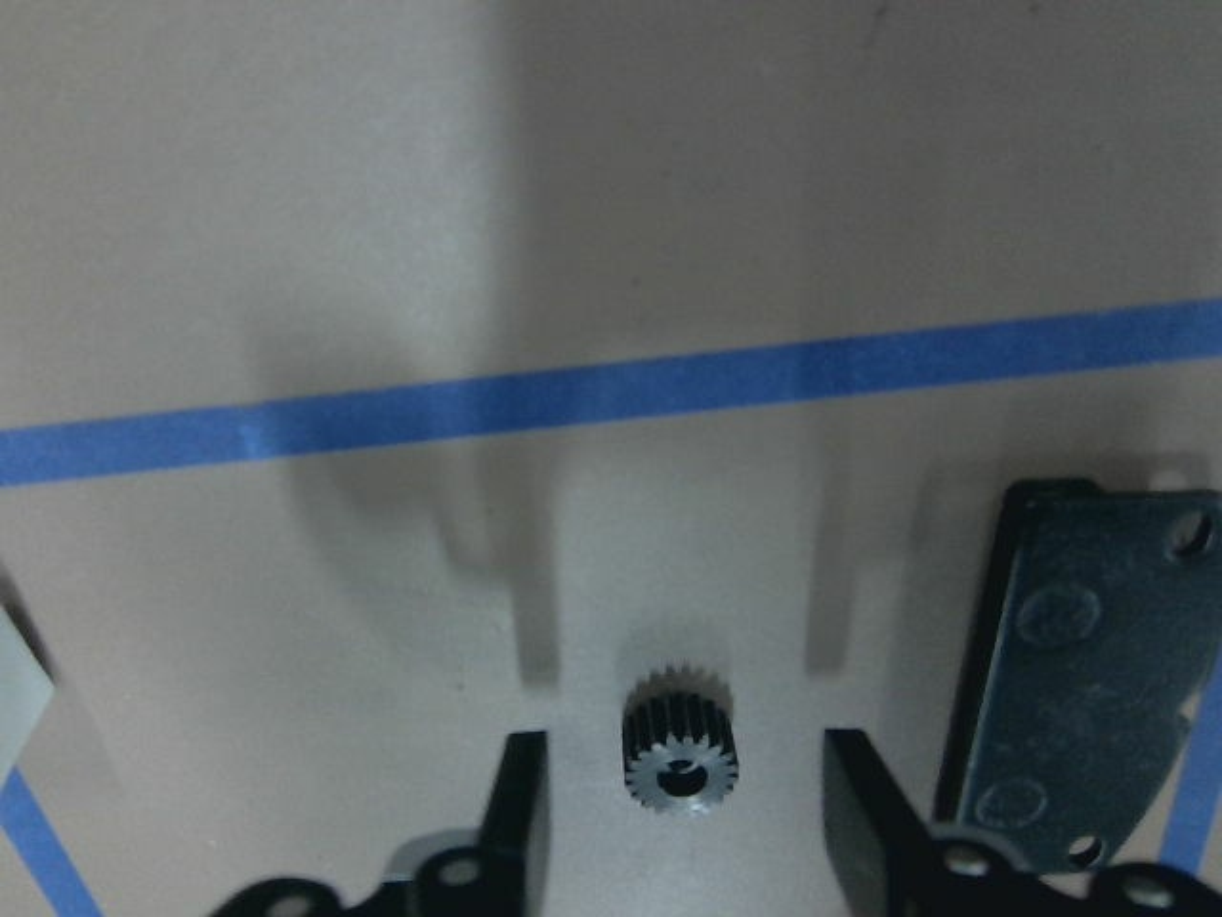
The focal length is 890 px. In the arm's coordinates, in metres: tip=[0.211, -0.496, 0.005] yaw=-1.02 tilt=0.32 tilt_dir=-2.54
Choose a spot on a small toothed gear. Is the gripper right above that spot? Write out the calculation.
Small toothed gear: at (678, 749)
Spot straight below the gripper: (683, 765)
Offset right in the image ≈ -0.002 m
Offset up in the image ≈ 0.003 m
Image right, in the arm's axes = (cos(yaw), sin(yaw)) = (cos(-1.02), sin(-1.02)) = (0.523, -0.852)
Image up, in the arm's axes = (-sin(yaw), cos(yaw)) = (0.852, 0.523)
Move = offset right × image right + offset up × image up = -0.002 × (0.523, -0.852) + 0.003 × (0.852, 0.523) = (0.002, 0.003) m
New position = tip + move = (0.211, -0.496) + (0.002, 0.003) = (0.213, -0.493) m
Distance to move = √(0.002² + 0.003²) = 0.004 m
Lined up (within 0.02 m)? 0.004 < 0.02, so yes
